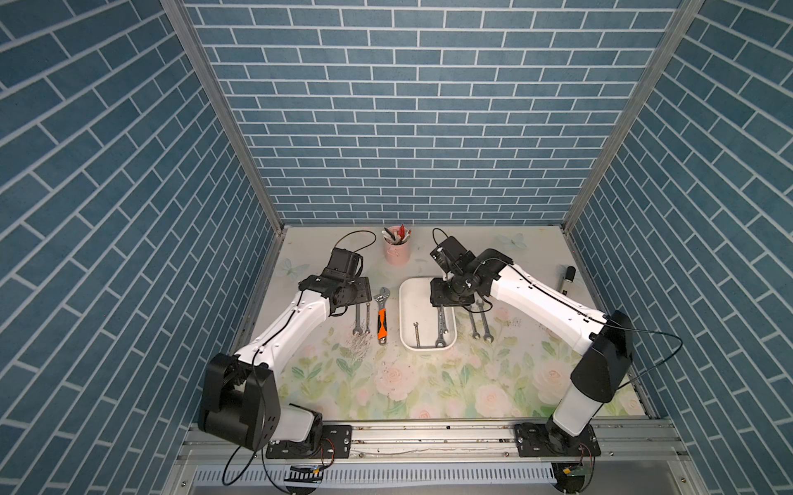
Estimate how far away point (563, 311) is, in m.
0.493
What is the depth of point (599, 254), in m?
1.082
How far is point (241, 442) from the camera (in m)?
0.422
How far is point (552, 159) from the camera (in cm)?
103.7
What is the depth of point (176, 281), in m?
0.720
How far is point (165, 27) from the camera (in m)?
0.697
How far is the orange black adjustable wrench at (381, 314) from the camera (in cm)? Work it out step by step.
Edge pixels: (379, 342), (383, 286)
Physical size ≈ 18.6 cm
Size in pixels = √((383 - 379)² + (342 - 286)²) = 56 px
Focal length ≈ 300 px
Distance from the camera = focal length × physical size / size in pixels = 300 × 18.6 / 56 = 99.6 cm
